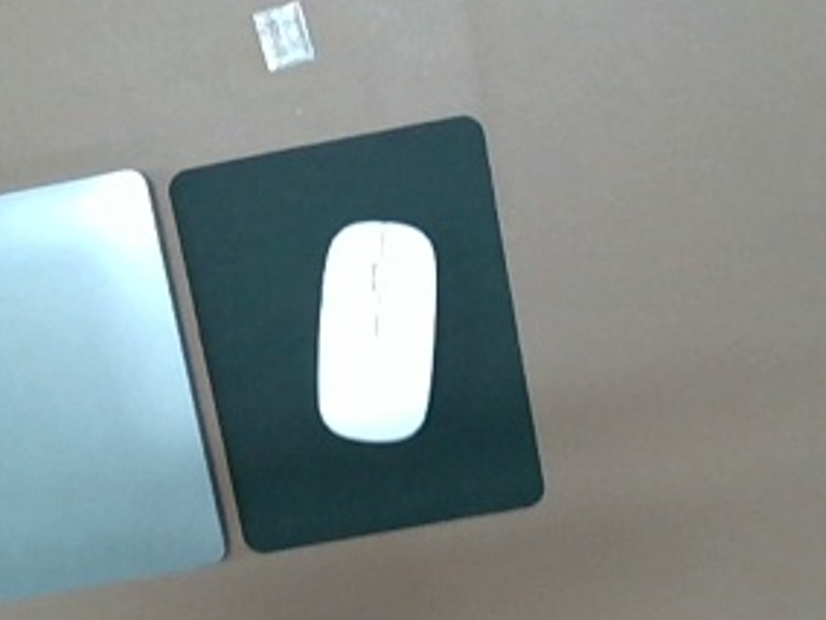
Looking at the image, the mouse is positioned relative to the small white tag in this vertical direction: down.
For the small white tag to be centred across the width of the image, it must move to the right.
